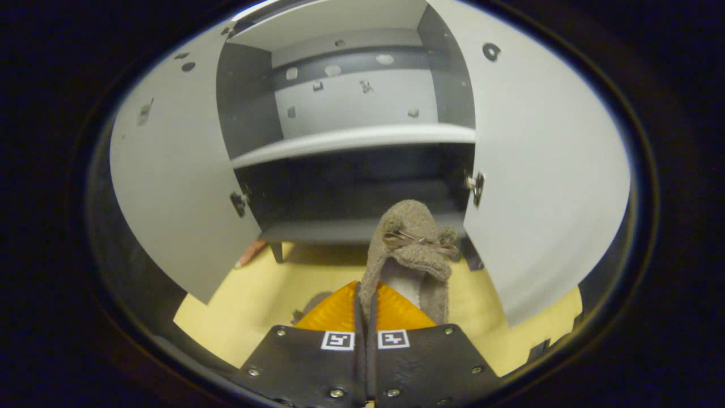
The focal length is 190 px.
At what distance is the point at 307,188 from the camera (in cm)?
59.6

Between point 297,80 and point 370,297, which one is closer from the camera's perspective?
point 370,297

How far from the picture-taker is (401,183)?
0.546m

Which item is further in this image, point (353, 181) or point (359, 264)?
point (353, 181)

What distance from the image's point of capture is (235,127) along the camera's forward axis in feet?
1.006

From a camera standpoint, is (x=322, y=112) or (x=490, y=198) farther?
(x=322, y=112)

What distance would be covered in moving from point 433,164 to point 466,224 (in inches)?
12.11

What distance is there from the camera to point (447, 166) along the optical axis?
1.518 feet

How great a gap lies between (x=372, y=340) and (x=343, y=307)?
38 millimetres

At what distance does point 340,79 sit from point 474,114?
1.299ft

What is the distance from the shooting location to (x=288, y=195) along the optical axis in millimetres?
541

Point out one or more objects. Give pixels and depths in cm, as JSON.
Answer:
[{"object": "shoe cabinet", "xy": [352, 139], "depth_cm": 28.0}, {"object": "wooden floor", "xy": [255, 294], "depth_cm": 34.8}, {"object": "brown fuzzy shoe", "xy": [416, 249], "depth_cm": 12.7}]

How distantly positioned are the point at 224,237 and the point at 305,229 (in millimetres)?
182

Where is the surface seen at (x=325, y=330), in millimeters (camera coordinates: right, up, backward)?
(-19, -70, -71)

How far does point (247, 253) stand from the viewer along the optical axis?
0.444m

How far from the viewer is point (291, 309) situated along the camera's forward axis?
31.8cm

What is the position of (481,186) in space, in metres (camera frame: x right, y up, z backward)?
(0.187, 0.039, -0.243)

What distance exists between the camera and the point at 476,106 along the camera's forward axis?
20.3 cm
